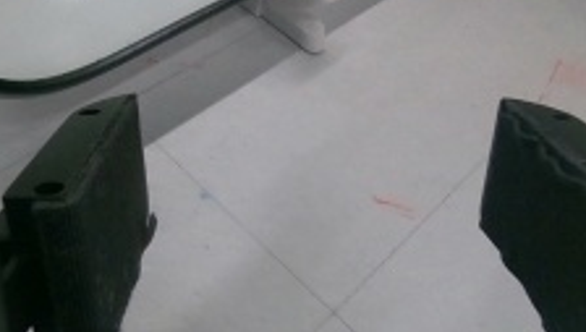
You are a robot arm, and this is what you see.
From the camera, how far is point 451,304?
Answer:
Roughly 16.0 cm
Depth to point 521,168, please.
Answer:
Roughly 9.9 cm
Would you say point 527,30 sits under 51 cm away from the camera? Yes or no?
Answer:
Yes
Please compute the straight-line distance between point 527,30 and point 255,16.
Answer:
Roughly 11.8 cm
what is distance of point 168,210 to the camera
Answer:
Roughly 16.0 cm
